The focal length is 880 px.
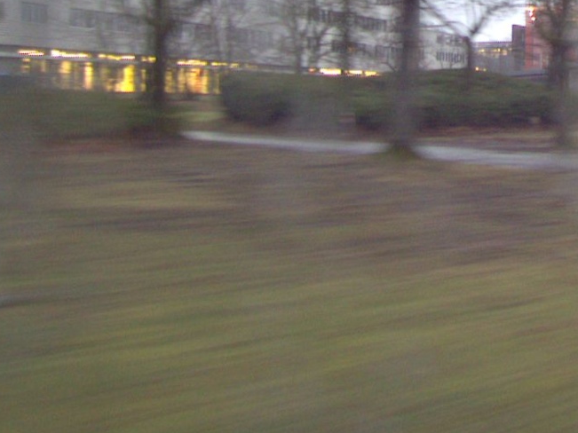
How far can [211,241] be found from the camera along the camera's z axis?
764 cm

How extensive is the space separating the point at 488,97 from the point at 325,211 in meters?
22.0

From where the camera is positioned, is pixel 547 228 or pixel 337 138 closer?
pixel 547 228

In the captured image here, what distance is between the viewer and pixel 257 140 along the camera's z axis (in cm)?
2146

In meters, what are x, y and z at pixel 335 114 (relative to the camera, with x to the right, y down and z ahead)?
(1.27, -2.64, 24.12)

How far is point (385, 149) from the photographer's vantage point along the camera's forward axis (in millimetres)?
14430

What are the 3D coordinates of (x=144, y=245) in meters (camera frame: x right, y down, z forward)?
(-1.11, 0.20, 7.49)

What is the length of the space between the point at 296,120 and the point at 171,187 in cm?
1386

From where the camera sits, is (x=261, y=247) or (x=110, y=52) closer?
(x=261, y=247)

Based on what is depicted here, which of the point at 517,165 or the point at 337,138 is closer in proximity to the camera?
the point at 517,165

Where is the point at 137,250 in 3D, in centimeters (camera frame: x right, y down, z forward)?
(-113, 24, 726)

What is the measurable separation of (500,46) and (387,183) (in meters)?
26.6

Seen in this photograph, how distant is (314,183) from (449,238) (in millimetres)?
4324

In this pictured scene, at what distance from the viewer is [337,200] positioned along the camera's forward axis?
10179 millimetres

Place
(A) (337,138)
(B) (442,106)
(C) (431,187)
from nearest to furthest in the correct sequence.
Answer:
(C) (431,187) → (A) (337,138) → (B) (442,106)

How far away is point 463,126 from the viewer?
94.7 ft

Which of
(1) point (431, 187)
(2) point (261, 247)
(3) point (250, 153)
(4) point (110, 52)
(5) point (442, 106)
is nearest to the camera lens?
(2) point (261, 247)

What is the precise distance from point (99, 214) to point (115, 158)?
22.8 ft

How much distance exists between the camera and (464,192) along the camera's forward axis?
1105cm

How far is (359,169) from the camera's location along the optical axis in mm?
13387

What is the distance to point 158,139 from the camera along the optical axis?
19092 millimetres

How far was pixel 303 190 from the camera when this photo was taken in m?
11.2

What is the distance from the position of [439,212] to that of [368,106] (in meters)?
15.4
